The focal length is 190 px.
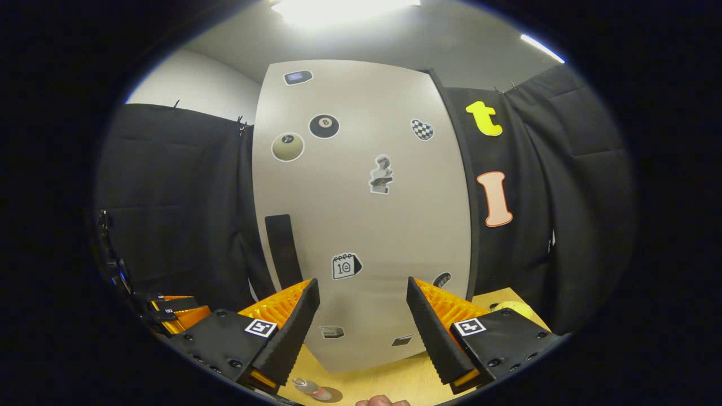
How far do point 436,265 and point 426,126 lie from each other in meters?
0.27

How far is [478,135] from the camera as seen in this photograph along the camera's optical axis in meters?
0.73

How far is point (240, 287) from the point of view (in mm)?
742

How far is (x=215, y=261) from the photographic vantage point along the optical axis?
0.71m

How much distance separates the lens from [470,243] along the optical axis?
28.2 centimetres

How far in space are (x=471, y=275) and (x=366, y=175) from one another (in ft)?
0.95

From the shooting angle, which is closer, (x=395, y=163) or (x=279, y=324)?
(x=279, y=324)

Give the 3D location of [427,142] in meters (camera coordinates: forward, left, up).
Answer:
(0.272, -0.109, 0.122)

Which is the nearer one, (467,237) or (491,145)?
(467,237)

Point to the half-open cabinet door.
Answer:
[361,214]

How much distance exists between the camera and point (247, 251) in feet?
2.54

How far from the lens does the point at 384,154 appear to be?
0.26 metres

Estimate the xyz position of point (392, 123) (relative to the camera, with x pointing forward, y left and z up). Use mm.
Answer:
(264, -50, 155)

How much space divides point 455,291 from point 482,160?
0.75 meters

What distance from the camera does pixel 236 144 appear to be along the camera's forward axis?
828mm

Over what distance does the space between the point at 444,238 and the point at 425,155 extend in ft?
0.52

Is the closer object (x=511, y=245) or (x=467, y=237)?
(x=467, y=237)

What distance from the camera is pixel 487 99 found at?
2.388 ft

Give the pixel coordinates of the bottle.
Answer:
[313,389]
